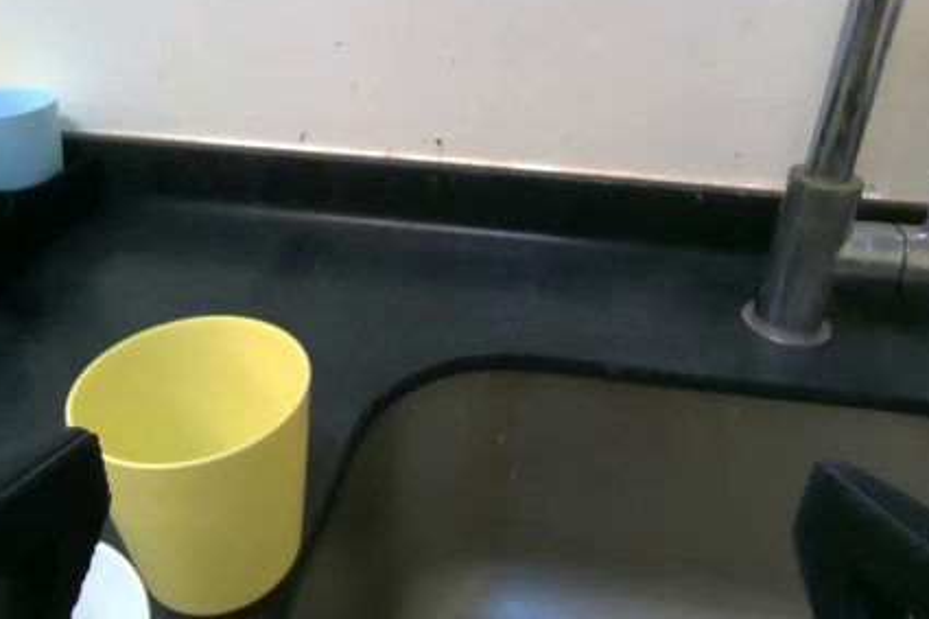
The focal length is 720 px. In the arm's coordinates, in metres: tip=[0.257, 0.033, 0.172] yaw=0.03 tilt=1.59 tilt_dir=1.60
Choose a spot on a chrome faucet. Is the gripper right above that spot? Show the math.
Chrome faucet: at (849, 92)
Going straight down, the gripper lands: below the picture
Gap right in the picture ≈ 0.187 m
Gap up in the picture ≈ 0.269 m
Picture right, in the arm's axes = (cos(yaw), sin(yaw)) = (cos(0.03), sin(0.03)) = (1.000, 0.030)
Picture up, in the arm's axes = (-sin(yaw), cos(yaw)) = (-0.030, 1.000)
Move = gap right * picture right + gap up * picture up = 0.187 * (1.000, 0.030) + 0.269 * (-0.030, 1.000) = (0.179, 0.275) m
Target = tip + move = (0.257, 0.033) + (0.179, 0.275) = (0.436, 0.308) m
Length of the move = sqrt(0.179^2 + 0.275^2) = 0.328 m
Lined up (within 0.02 m)? 0.328 >= 0.02, so no
